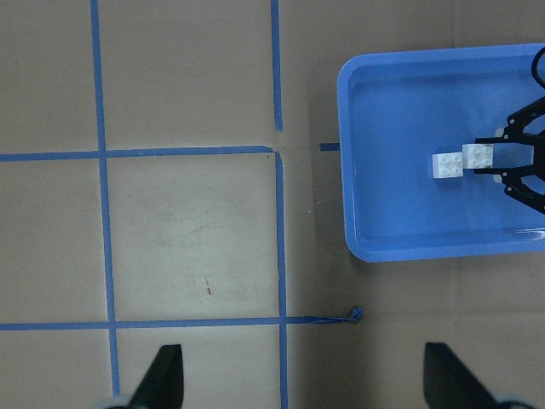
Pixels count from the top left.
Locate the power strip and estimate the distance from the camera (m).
no power strip in this image
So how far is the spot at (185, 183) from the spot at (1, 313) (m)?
0.321m
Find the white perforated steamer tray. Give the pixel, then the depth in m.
no white perforated steamer tray in this image
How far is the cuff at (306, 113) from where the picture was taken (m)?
not visible
